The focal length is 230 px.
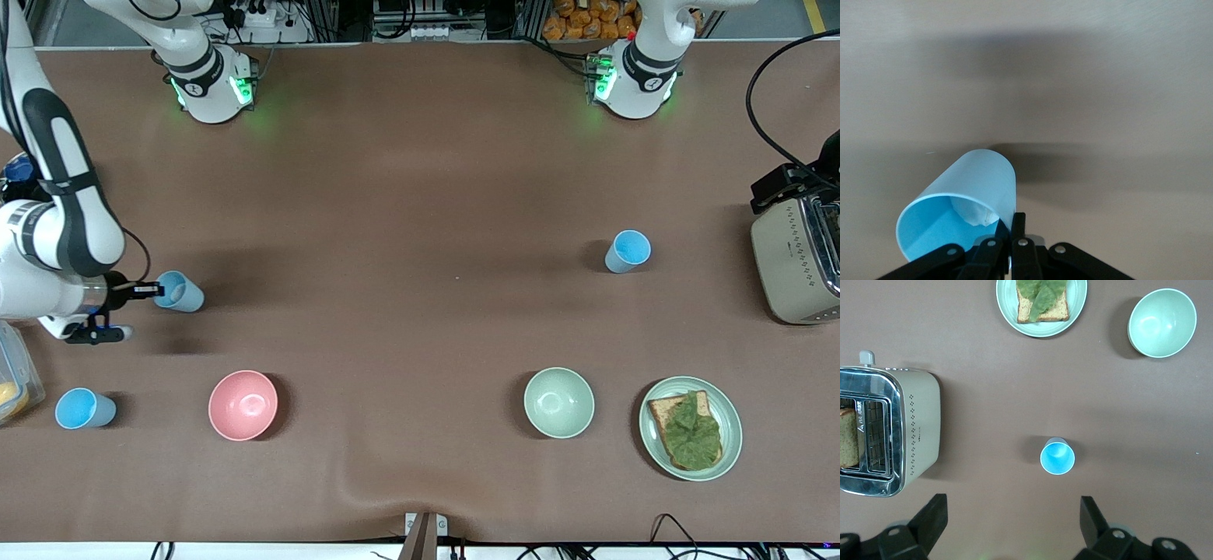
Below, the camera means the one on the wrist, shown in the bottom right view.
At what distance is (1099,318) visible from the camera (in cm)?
51.7

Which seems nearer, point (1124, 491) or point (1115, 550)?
point (1115, 550)

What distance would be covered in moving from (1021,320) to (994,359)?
10.9 centimetres

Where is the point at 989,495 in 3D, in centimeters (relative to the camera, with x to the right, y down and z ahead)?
(-10.8, 20.1, 62.5)

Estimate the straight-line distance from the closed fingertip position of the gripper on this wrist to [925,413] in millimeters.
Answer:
394

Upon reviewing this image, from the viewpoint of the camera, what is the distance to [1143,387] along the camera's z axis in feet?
1.782

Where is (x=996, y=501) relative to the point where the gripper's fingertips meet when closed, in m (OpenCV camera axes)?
(-0.077, 0.155, 0.463)

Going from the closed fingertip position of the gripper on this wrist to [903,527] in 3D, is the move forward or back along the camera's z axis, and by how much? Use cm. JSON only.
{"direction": "back", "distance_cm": 5.6}

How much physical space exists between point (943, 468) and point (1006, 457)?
177 mm

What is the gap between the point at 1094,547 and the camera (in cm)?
9.1

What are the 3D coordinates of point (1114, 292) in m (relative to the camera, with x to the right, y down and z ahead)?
(0.195, -0.292, 0.504)

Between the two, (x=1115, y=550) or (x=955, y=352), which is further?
(x=955, y=352)

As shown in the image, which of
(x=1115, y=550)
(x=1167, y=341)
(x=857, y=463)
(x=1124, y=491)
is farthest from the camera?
(x=1124, y=491)

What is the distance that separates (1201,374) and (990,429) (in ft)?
1.735

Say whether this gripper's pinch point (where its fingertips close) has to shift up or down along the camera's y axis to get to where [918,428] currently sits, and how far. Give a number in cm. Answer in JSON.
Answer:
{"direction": "up", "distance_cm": 5.0}

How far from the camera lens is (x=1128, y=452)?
578 mm

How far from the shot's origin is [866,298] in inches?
21.06

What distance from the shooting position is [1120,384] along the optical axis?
54.5cm

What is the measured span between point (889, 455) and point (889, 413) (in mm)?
81

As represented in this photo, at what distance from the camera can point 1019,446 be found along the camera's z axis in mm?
591

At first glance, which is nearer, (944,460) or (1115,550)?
(1115,550)

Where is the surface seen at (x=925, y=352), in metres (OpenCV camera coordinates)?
(-0.254, -0.172, 0.554)

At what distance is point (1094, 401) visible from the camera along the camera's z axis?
0.556 m

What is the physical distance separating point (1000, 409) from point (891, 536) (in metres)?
0.481

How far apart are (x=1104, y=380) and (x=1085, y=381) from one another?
43mm

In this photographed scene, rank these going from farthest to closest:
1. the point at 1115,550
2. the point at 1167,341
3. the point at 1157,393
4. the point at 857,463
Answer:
1. the point at 1157,393
2. the point at 1167,341
3. the point at 857,463
4. the point at 1115,550

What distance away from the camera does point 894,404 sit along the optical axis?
1.319 ft
